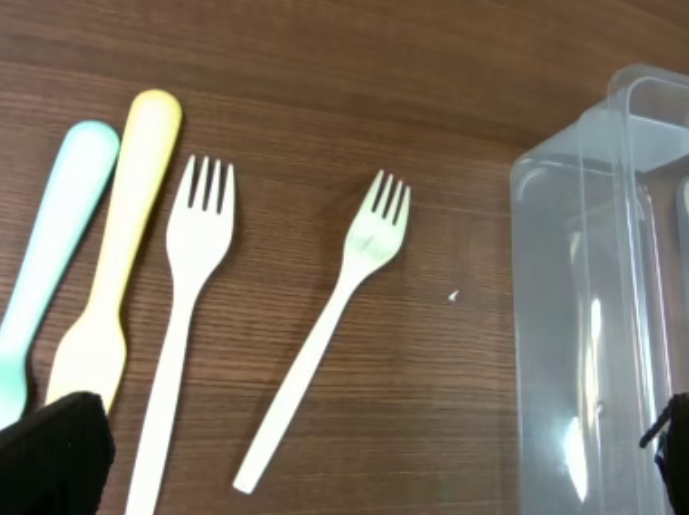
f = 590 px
**If the gripper ignored the item closer to the image's top edge, which of the white fork at (375, 239) or the yellow handle at (154, 116) would it pick?**
the white fork

**So that the arms' paths don't cross, which object should the right-hand arm in the image handle, the yellow handle at (154, 116) or the white fork at (375, 239)?**
the white fork

**Suppose a camera move to centre the pale blue handle at (85, 161) is too large. Which side of centre will the pale blue handle at (85, 161) end up on, right or left?**
right

**In image coordinates where y increases downward, which object has the bigger y value: the yellow plastic utensil at (93, 351) or the yellow handle at (154, 116)?**
the yellow plastic utensil

**Answer false or true: in the wrist camera view, the gripper is to the right of the pale blue handle at (85, 161).**
true

**Say the yellow handle at (154, 116) is blown leftward. Does it drift toward the middle or the edge of the image?**
the edge

